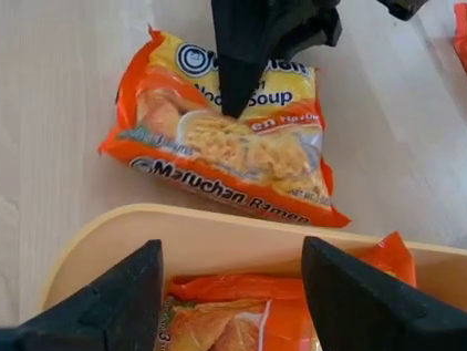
The lateral move that lines the hand up with the packet at (246,161) is 1.7 centimetres to the right.
In end-effector coordinates, the vertical delta from the gripper's pointing axis to the packet at (246,161) is 0.5 centimetres up.
